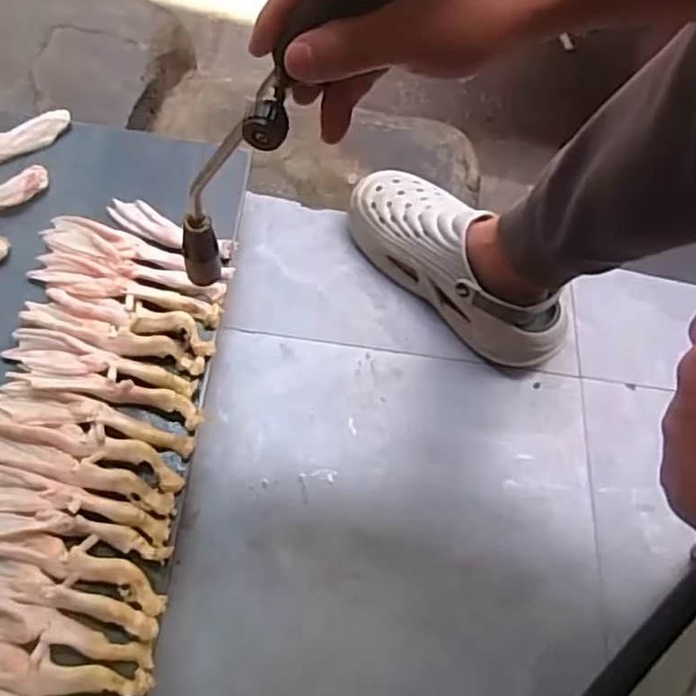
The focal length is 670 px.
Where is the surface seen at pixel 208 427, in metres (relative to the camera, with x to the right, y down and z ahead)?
(-0.140, 0.080, 0.660)

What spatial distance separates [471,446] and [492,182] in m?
0.590

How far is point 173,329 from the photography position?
61.7 centimetres

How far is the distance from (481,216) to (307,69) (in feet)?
1.403

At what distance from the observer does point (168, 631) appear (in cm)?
56.7

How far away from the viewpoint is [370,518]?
0.653 m

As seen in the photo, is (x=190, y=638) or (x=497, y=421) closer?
(x=190, y=638)

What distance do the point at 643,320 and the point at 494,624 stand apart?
38.7 centimetres

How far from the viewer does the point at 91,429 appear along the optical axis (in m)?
0.556

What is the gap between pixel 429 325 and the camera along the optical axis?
0.757 m

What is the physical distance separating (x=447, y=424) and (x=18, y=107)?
71.8 cm

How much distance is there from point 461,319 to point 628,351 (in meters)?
0.190

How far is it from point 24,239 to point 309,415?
0.336 m

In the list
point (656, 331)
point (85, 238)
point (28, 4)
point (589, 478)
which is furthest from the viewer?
point (28, 4)

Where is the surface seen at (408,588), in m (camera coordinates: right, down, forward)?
(0.054, 0.221, 0.626)

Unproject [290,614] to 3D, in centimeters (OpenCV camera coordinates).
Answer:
(-5.2, 23.5, 59.0)

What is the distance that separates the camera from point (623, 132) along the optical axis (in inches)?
19.43

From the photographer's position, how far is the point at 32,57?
93.1 cm

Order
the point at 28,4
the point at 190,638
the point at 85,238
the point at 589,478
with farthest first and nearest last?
1. the point at 28,4
2. the point at 589,478
3. the point at 85,238
4. the point at 190,638

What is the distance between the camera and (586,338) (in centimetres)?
78.2

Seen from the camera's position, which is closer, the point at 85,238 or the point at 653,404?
the point at 85,238

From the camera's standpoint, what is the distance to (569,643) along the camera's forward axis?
620 millimetres

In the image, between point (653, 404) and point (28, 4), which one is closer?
point (653, 404)
